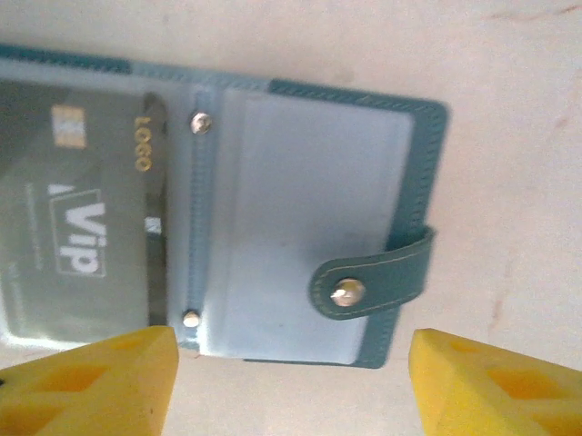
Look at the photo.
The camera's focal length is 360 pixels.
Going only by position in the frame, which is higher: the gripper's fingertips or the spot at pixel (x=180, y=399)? the gripper's fingertips
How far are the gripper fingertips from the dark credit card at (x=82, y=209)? 9 cm
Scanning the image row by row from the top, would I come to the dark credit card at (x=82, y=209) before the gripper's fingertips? yes
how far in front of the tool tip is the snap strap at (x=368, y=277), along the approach 3 cm
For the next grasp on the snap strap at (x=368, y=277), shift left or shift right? right
